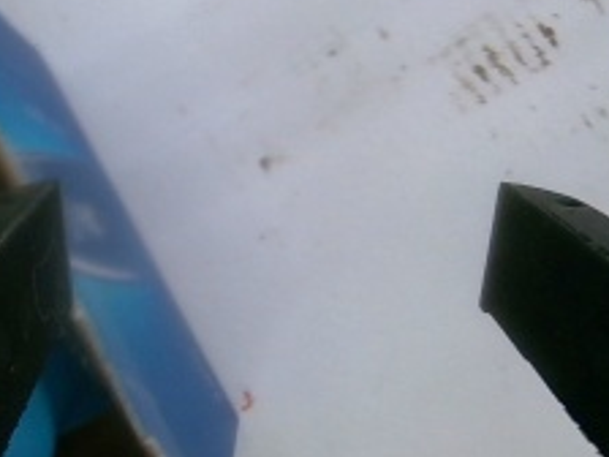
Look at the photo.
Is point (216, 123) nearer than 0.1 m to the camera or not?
no
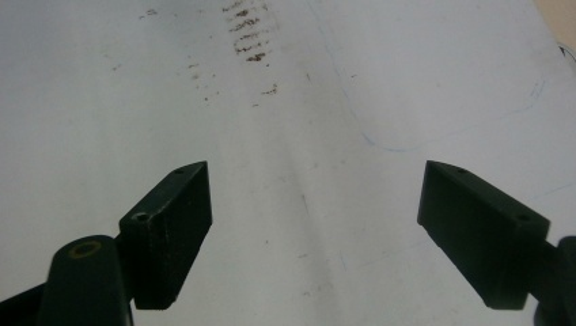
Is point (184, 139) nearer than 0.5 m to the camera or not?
yes
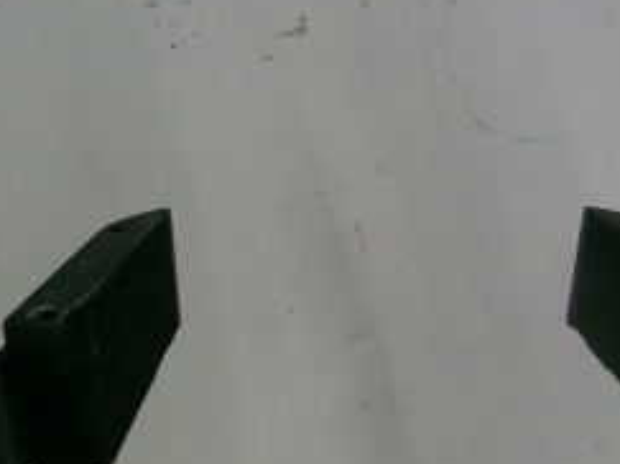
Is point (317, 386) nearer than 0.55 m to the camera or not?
yes
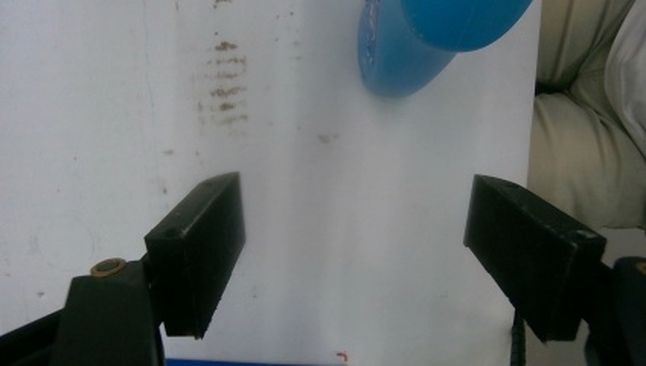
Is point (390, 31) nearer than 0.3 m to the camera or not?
yes
